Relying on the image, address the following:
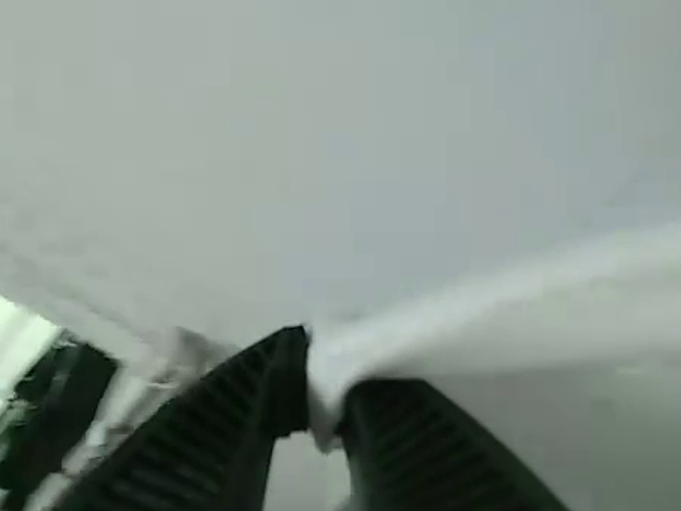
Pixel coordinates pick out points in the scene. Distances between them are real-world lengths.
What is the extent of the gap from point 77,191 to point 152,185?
0.068 meters

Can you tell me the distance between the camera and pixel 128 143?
0.582 meters

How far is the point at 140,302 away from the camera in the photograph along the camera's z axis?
666mm

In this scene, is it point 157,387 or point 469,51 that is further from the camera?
point 157,387

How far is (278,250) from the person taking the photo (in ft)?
2.072

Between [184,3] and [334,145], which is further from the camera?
[334,145]

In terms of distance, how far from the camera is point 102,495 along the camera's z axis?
0.088 metres

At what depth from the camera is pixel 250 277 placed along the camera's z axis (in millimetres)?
647

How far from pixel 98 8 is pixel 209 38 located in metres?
0.088

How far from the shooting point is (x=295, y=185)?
1.960ft

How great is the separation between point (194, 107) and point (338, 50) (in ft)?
0.427

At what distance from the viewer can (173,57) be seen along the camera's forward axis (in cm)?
54.3

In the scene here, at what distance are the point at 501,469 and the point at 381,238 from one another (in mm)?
529

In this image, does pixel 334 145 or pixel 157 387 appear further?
pixel 157 387

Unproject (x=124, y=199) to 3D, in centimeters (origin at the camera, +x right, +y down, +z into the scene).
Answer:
(-19.4, -5.1, 60.9)

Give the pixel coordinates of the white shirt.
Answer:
[501, 305]

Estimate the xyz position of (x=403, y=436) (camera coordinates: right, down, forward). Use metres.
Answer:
(0.009, 0.027, 0.103)

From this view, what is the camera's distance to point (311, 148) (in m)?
0.579
